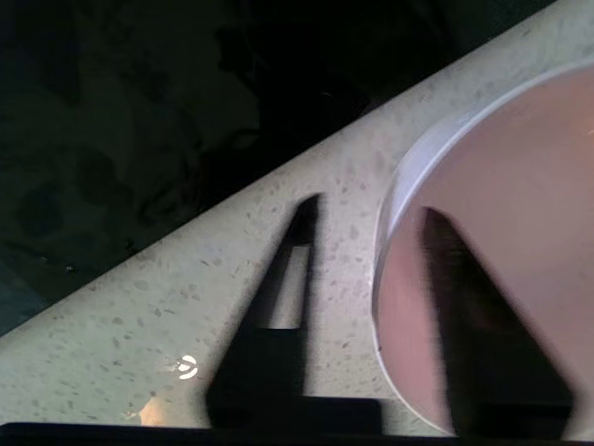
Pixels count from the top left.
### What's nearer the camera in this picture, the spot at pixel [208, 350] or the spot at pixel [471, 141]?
Depth-wise, of the spot at pixel [208, 350] and the spot at pixel [471, 141], the nearer is the spot at pixel [471, 141].

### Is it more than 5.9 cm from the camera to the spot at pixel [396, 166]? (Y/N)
Y

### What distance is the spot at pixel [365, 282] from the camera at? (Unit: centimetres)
The camera sees the spot at pixel [365, 282] at a depth of 15.1 cm.

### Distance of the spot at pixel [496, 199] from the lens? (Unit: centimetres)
The camera sees the spot at pixel [496, 199] at a depth of 14.4 cm.

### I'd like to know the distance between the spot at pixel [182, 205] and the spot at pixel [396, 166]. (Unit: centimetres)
The estimated distance from the spot at pixel [396, 166] to the spot at pixel [182, 205] is 7.3 cm.

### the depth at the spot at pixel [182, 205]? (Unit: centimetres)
In this image, the depth of the spot at pixel [182, 205] is roughly 14.0 cm.

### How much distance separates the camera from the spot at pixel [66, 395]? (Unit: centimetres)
From the lens, the spot at pixel [66, 395] is about 15.8 cm away.

